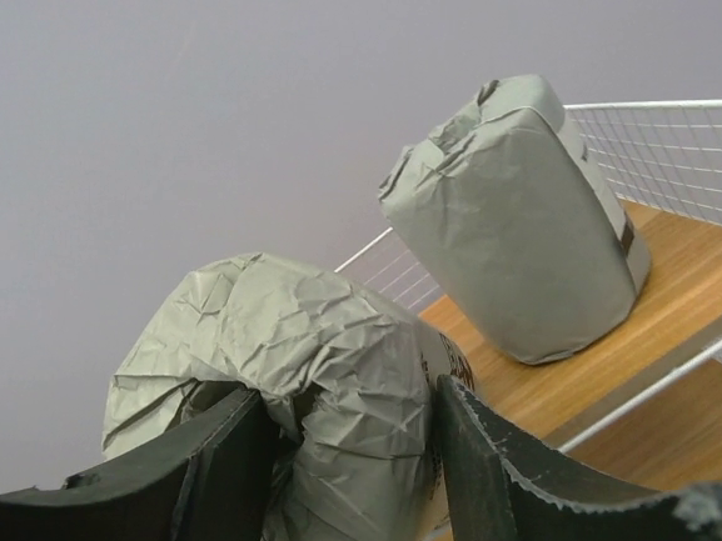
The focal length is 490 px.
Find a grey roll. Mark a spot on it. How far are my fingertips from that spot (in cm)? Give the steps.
Where the fingertips would meet: at (358, 384), depth ≈ 14.8 cm
Grey roll: at (328, 337), depth ≈ 11.8 cm
Forward = object depth − fingertip depth = 11.8 − 14.8 = -3.0 cm
Right of the fingertips ≈ -0.6 cm
Down from the fingertips ≈ -1.6 cm
Straight-line distance = √(forward² + right² + down²) = √((-3.0)² + (-0.6)² + (-1.6)²) = 3.5 cm
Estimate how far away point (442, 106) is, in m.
0.39
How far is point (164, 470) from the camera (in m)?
0.07
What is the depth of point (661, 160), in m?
0.25
